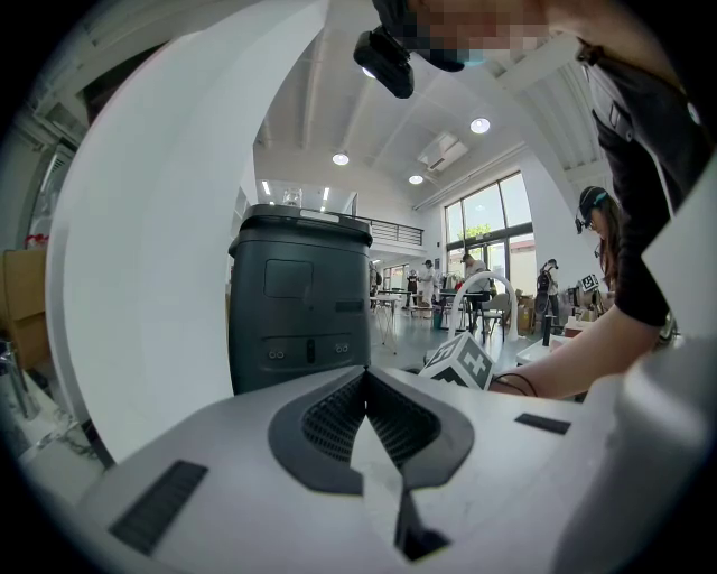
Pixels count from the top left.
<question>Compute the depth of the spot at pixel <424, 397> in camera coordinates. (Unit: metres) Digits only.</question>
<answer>0.068</answer>
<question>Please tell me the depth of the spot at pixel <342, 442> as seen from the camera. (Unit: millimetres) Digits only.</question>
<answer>77</answer>
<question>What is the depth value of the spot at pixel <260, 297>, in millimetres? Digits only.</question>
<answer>500</answer>
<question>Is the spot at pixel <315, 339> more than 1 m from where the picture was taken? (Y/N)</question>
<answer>N</answer>
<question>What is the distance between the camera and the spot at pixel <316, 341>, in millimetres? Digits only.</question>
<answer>573</answer>
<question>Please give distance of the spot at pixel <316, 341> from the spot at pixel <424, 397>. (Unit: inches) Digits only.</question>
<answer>21.9</answer>
